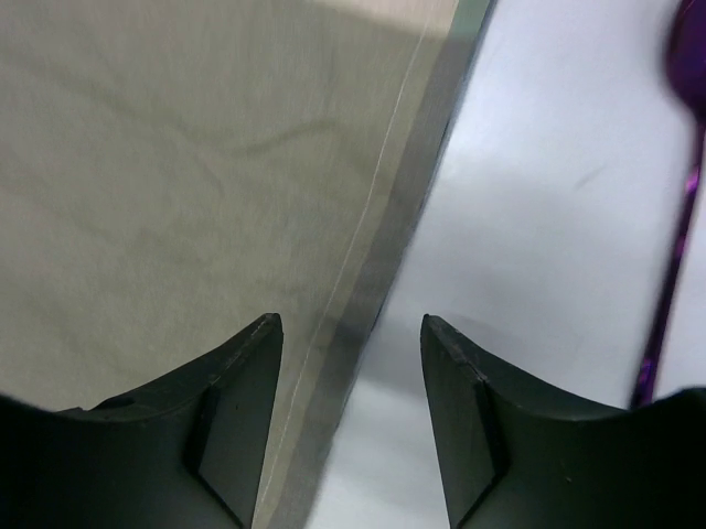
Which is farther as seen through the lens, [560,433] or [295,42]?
[295,42]

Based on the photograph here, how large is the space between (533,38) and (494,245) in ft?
0.275

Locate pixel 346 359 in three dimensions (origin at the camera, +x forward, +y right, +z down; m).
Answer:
(0.193, -0.001, 0.043)

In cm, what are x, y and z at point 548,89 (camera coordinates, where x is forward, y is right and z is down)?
(17.3, 8.0, -6.9)

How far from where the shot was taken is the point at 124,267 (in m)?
0.199

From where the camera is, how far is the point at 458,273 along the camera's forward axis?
0.185 metres

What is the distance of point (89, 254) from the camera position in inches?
7.88

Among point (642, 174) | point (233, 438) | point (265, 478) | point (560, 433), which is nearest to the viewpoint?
point (560, 433)

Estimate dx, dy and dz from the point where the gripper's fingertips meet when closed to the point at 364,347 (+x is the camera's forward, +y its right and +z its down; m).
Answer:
(0.044, 0.007, 0.017)

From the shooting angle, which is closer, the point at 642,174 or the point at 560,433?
the point at 560,433

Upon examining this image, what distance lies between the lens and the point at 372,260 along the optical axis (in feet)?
0.614

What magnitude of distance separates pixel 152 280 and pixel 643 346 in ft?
0.703

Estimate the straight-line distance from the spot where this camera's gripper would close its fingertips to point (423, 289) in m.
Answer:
0.051

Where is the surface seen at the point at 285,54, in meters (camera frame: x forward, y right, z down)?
(0.180, -0.027, -0.087)

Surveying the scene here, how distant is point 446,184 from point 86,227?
164mm

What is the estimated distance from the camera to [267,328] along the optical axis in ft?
0.419

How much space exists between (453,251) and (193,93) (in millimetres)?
131

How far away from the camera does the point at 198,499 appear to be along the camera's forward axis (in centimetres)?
7.3

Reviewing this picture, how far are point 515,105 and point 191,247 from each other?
150mm

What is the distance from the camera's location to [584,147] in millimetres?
173

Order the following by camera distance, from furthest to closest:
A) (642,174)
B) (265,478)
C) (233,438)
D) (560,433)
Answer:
(265,478) → (642,174) → (233,438) → (560,433)

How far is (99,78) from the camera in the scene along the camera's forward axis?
19.1 cm

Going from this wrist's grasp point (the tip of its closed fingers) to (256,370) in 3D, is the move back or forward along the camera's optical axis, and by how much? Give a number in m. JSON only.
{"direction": "back", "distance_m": 0.036}

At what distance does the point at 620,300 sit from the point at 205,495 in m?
0.172

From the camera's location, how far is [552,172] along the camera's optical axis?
0.176 meters

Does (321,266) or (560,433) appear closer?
(560,433)

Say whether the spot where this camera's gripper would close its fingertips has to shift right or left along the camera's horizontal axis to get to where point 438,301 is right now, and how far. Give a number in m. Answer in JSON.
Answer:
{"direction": "right", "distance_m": 0.038}
